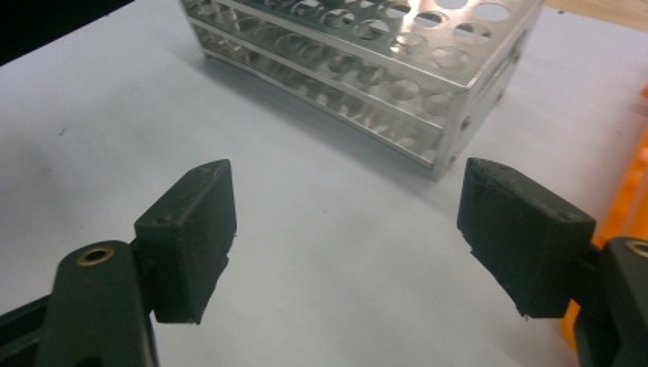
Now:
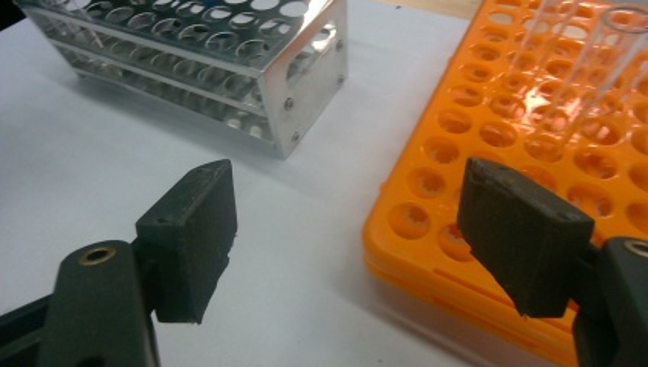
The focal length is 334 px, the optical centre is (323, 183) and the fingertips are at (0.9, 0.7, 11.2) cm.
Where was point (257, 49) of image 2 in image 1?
[452, 57]
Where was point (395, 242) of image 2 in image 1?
out of view
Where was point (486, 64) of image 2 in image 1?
out of view
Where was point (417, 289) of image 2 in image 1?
out of view
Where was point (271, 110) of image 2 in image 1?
[451, 130]
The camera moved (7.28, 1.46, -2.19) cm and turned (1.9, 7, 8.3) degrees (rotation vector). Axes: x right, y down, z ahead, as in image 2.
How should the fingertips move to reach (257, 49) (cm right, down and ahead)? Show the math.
In image 1: (452, 57)
Lens distortion: small
Without the rotation = (452, 57) rotated by (-1.9, -7, -8.3) degrees = (388, 60)
Shift in x = 388 - 257 = 131 px
Pixels from centre = 388 - 323 = 65 px
Depth = (focal length · move right - pixels from centre · move ahead) / shift = (334 · 7.28 - 65 · (-2.19)) / 131 = (2431.52 - (-142.35)) / 131 = 2573.87 / 131 = 19.6 cm
Right of the camera = (x - centre x) · depth / focal length = (257 - 323) · 19.6 / 334 = -3.9 cm
Down from the camera = (y - centre y) · depth / focal length = (49 - 183) · 19.6 / 334 = -7.9 cm
Offset = (right, down, depth) - fingertips = (-3.9, -7.9, 19.6) - (0.9, 0.7, 11.2) = (-4.8, -8.6, 8.4) cm
Between the fingers? no
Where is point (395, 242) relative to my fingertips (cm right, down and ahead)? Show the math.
In image 1: out of view, so can't triangulate
Depth ≈ 14.2 cm
Right of the camera = (x - centre x) · depth / focal length = (395 - 323) · 14.2 / 334 = 3.1 cm
Down from the camera = (y - centre y) · depth / focal length = (242 - 183) · 14.2 / 334 = 2.5 cm
Offset = (right, down, depth) - fingertips = (3.1, 2.5, 14.2) - (0.9, 0.7, 11.2) = (2.2, 1.8, 3.0) cm
Between the fingers? no
